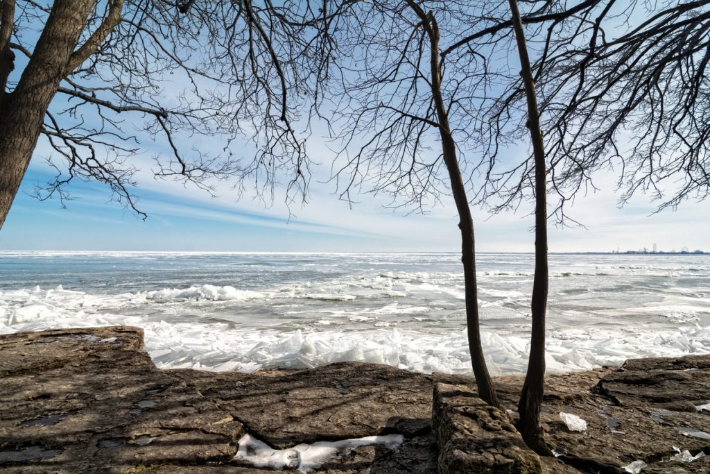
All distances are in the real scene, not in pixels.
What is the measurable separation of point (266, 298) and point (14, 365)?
1046 centimetres

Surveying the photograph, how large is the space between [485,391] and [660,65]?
391cm

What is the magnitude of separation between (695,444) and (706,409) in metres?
0.95

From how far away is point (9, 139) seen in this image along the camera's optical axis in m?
2.53

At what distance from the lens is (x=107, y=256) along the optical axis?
65938 millimetres

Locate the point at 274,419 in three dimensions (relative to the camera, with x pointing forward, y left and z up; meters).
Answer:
(3.04, 0.65, -1.46)

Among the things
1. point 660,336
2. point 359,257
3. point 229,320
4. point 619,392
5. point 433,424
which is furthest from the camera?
point 359,257

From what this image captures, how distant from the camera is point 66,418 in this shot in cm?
284

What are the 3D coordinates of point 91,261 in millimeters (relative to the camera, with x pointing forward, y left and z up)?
(45219, 31286, -2885)

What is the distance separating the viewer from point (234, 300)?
13.7m

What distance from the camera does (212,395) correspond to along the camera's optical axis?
364 centimetres

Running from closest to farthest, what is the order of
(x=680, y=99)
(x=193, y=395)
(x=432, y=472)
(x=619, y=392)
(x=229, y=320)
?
(x=432, y=472) → (x=193, y=395) → (x=619, y=392) → (x=680, y=99) → (x=229, y=320)

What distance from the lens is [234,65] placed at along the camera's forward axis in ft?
13.7

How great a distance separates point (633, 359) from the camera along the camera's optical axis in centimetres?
521

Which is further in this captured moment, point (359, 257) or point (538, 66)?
point (359, 257)

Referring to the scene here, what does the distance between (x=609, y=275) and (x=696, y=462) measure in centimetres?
2937

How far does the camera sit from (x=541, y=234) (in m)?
2.74

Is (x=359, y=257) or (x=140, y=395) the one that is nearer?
(x=140, y=395)

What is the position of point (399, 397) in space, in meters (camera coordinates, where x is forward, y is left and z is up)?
(3.57, -0.41, -1.51)

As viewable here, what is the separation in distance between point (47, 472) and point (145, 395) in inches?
47.8

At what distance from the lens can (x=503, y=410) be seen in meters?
2.75

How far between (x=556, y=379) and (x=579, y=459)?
2.32m

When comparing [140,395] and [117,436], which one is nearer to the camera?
[117,436]
